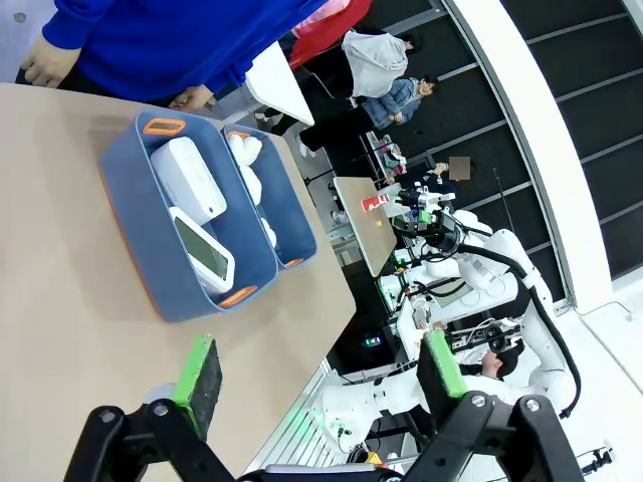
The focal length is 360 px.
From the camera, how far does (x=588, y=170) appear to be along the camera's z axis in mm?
3333

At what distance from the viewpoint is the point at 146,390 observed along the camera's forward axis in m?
0.376

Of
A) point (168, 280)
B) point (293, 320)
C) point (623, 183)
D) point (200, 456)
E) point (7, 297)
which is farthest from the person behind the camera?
point (623, 183)

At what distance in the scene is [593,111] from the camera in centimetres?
311.0

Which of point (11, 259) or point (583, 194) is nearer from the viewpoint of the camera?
point (11, 259)

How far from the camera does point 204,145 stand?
0.573m

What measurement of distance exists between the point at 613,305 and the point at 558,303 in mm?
780

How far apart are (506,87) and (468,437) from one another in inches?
170.44

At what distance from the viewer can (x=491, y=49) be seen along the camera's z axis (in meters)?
3.358

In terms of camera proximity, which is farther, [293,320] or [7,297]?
[293,320]

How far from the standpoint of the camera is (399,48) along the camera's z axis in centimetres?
250.1

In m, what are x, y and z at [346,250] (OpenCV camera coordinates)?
(0.215, 0.034, 3.119)

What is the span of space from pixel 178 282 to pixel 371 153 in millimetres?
3518

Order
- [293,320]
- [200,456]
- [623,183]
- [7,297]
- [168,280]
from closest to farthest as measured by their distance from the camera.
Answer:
[200,456]
[7,297]
[168,280]
[293,320]
[623,183]

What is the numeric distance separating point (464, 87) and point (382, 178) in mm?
1492

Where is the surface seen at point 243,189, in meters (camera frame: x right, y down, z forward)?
(-0.125, -0.092, 0.574)

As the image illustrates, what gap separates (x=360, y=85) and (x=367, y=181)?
79.4cm

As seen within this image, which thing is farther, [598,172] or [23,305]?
[598,172]

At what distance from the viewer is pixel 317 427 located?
36.88 inches

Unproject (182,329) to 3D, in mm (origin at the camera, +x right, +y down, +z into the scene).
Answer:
(-191, 115, 471)

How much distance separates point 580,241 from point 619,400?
2.039 meters

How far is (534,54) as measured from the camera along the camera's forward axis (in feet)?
10.423

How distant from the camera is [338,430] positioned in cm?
94.9
